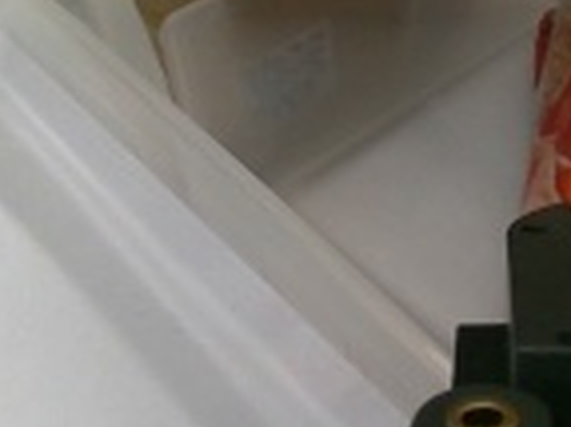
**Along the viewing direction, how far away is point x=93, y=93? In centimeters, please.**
20.7 cm, roughly.

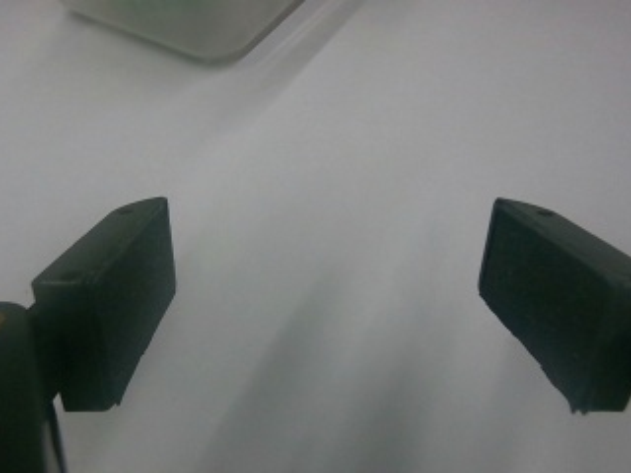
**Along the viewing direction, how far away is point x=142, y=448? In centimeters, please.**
11.5 cm, roughly.

